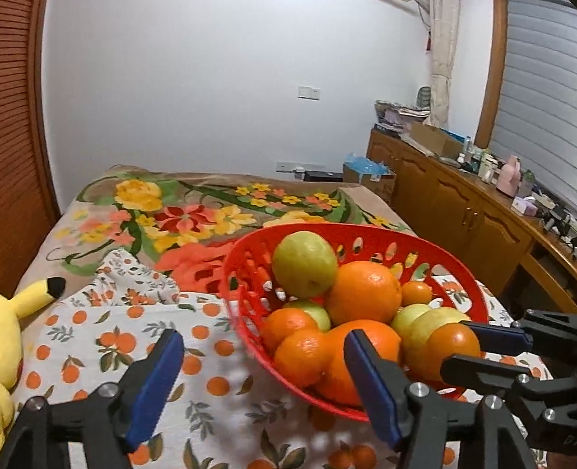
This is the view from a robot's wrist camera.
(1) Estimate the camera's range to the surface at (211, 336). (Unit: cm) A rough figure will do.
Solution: 27
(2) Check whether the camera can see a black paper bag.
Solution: No.
